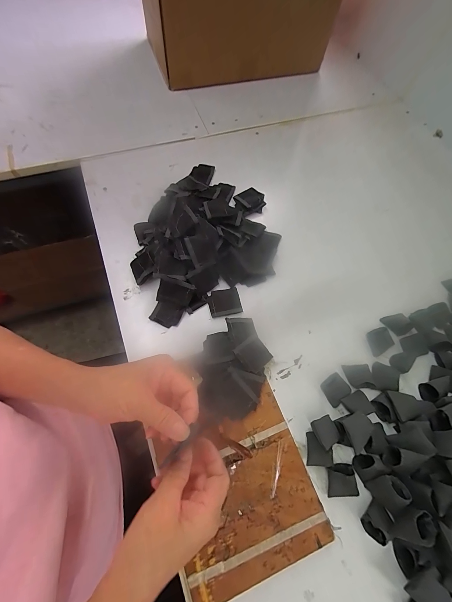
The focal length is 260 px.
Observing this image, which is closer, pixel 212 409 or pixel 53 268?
pixel 212 409

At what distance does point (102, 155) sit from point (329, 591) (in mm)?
827

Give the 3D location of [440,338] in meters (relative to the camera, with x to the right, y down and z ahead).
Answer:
(0.360, 0.063, 0.432)

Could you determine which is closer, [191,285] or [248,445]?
[248,445]

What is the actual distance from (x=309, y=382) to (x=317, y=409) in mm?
40

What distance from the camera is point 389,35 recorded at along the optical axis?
2.618 feet

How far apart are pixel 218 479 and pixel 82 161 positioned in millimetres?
665

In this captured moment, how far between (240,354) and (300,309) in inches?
5.78

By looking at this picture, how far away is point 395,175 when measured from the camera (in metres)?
0.59

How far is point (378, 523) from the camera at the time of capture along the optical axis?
12.19 inches

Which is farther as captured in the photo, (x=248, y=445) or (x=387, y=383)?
(x=387, y=383)

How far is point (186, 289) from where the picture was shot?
1.356 feet

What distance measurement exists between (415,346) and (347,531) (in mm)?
291

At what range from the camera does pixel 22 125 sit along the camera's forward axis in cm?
60.0

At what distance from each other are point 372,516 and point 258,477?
145 mm

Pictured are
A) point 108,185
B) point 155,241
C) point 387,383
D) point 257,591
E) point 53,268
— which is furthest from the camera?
point 53,268

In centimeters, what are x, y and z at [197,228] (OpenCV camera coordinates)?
(-4.8, -12.0, 42.4)

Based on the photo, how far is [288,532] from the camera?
31.1cm

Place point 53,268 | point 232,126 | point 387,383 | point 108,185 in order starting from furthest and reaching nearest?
point 53,268 > point 232,126 > point 108,185 > point 387,383

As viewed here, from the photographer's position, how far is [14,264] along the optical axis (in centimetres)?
84.3

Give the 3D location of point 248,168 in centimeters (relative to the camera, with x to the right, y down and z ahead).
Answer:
(4.9, -29.1, 56.9)

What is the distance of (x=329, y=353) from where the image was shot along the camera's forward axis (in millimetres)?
416

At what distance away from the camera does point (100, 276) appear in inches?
40.48
